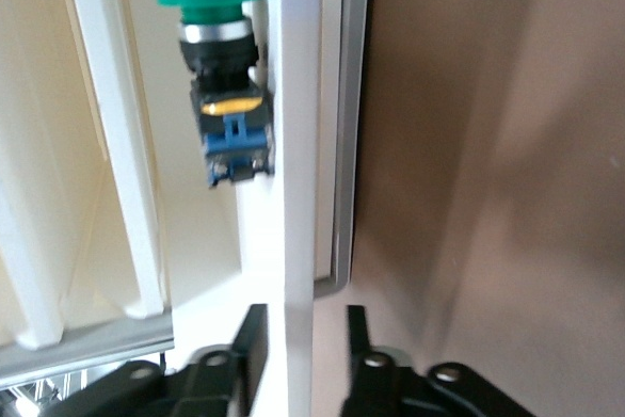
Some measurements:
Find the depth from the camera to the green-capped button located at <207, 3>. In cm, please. approx. 14.5 centimetres
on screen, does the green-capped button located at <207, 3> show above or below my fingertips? above
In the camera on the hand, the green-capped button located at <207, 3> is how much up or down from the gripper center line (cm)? up: 12.8 centimetres
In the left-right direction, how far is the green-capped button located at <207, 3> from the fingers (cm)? left: 3.3 centimetres
